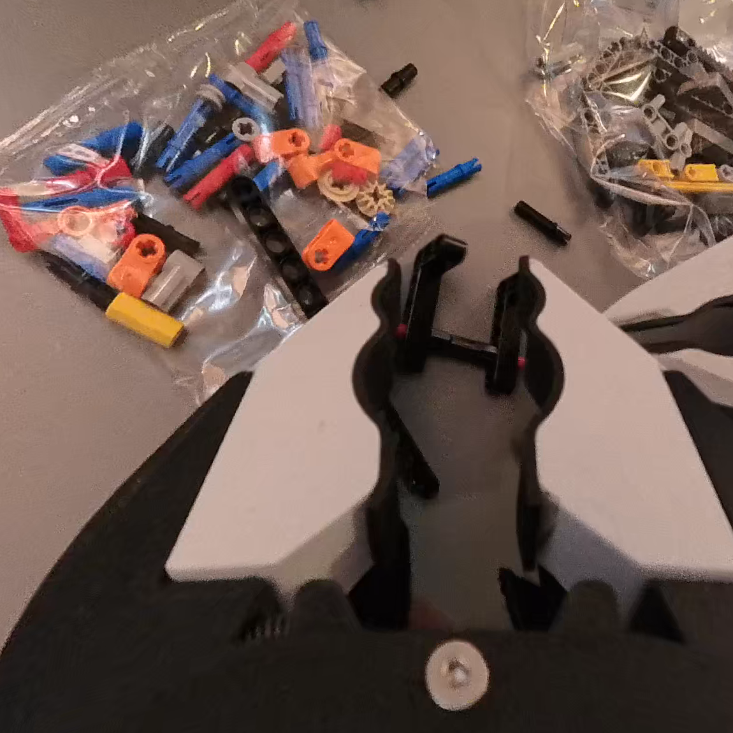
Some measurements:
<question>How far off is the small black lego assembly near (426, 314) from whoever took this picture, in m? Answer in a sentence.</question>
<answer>The small black lego assembly near (426, 314) has a depth from the camera of 0.161 m.</answer>
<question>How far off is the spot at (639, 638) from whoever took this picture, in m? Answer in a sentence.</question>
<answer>The spot at (639, 638) has a depth from the camera of 0.050 m.</answer>
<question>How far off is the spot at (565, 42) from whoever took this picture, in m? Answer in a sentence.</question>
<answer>The spot at (565, 42) has a depth from the camera of 0.191 m.</answer>
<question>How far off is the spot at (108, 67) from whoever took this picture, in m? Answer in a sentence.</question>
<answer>The spot at (108, 67) has a depth from the camera of 0.146 m.</answer>
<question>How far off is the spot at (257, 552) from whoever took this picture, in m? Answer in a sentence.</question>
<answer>The spot at (257, 552) has a depth from the camera of 0.070 m.</answer>
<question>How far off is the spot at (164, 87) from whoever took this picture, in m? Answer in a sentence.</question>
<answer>The spot at (164, 87) has a depth from the camera of 0.149 m.</answer>
